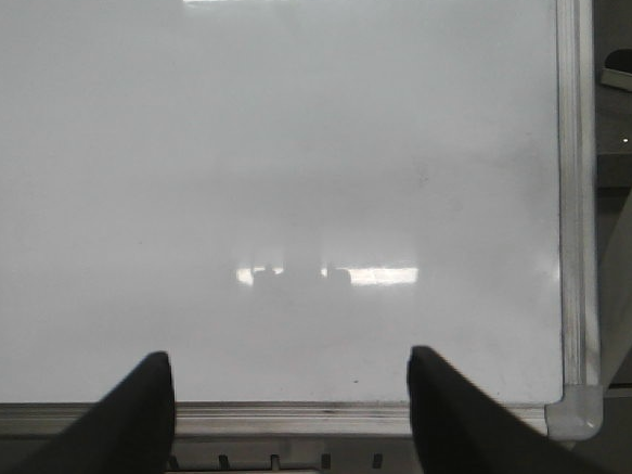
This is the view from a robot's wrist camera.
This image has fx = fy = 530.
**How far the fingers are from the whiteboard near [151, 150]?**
Looks like 0.222m.

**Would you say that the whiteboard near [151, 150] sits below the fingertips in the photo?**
No.

